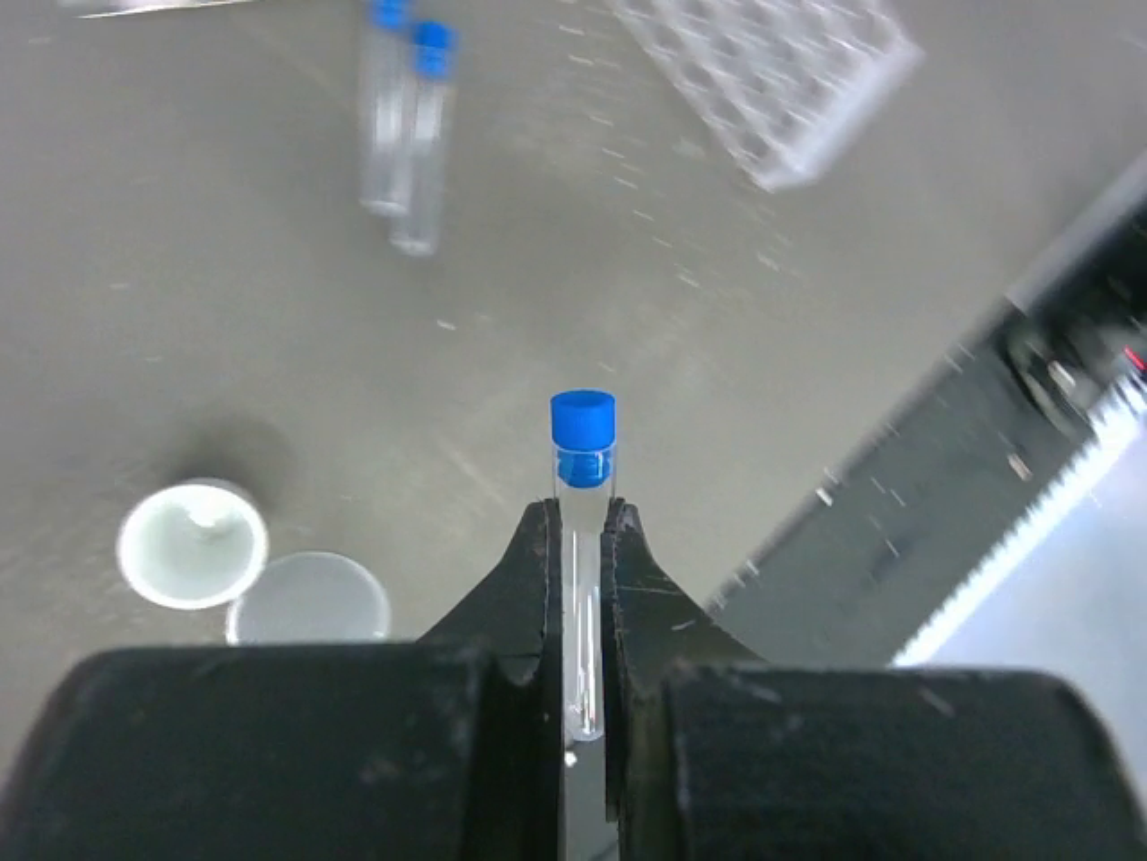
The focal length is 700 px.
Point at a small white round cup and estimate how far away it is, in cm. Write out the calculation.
Position in the image: (192, 542)
Edge pixels: (177, 484), (208, 606)
Apparent size = √((208 − 177)² + (606 − 484)²) = 126 px
Actual size ≈ 4.5 cm
Distance = focal length × actual size / apparent size = 700 × 4.5 / 126 = 25.0 cm
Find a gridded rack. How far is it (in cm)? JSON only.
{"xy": [785, 76], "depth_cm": 31.5}
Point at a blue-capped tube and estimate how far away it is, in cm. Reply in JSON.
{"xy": [583, 413], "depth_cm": 13.2}
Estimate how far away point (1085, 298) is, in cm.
38.8
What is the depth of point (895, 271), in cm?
35.5
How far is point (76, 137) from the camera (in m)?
0.239
